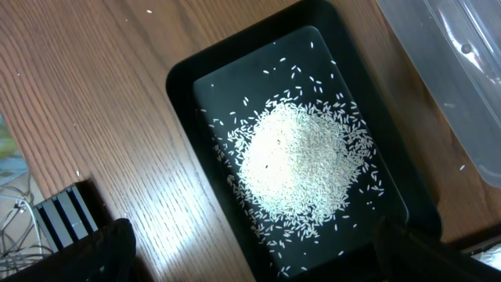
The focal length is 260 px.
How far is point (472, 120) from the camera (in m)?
0.272
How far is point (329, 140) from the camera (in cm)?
28.0
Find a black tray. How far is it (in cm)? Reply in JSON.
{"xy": [218, 77], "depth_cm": 28.7}
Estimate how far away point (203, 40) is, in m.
0.291
